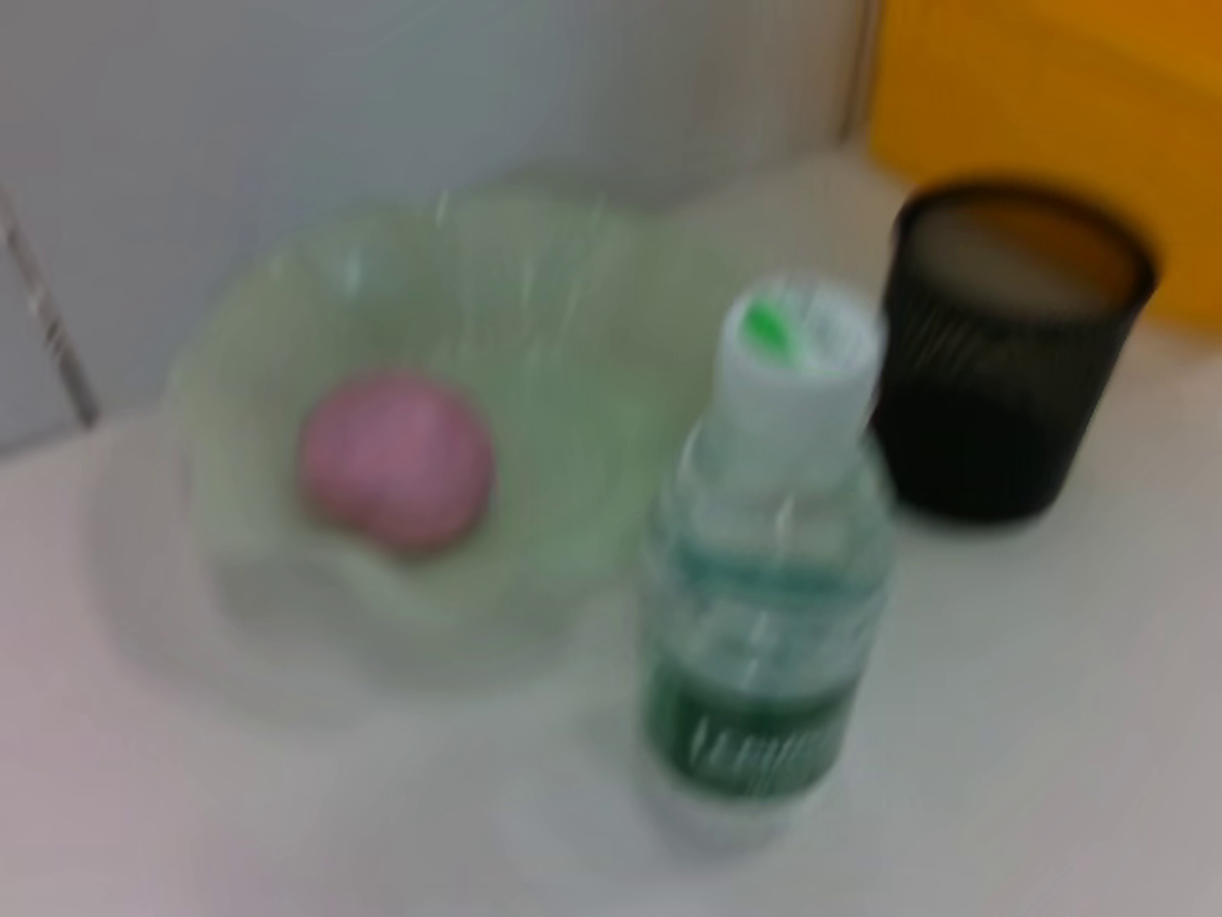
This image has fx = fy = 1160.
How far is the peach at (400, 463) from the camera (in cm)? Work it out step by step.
True size: about 6.5 cm
Edges: (300, 441), (491, 483)
Size in the image = sqrt((491 - 300)^2 + (483 - 441)^2) = 196 px
Depth = focal length * true size / size in the image = 1160 * 6.5 / 196 = 38.5 cm
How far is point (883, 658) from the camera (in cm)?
38.5
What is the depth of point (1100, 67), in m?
0.459
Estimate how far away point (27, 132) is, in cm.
37.2
